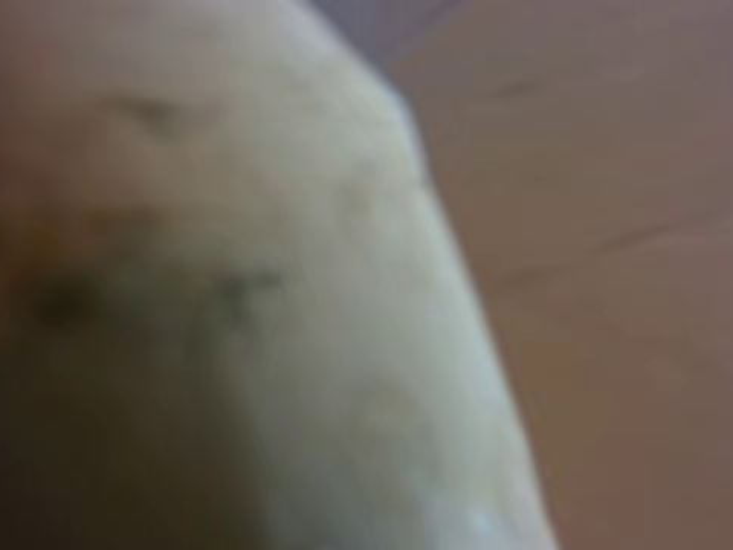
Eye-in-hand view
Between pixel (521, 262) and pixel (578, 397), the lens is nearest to pixel (521, 262).
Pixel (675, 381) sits 0.305m from the camera.
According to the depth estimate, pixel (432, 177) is 0.252m from the camera.
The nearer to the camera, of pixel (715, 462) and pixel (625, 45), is pixel (625, 45).
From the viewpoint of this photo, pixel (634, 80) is 0.198m away.
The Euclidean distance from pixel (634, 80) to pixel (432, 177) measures 0.097m.
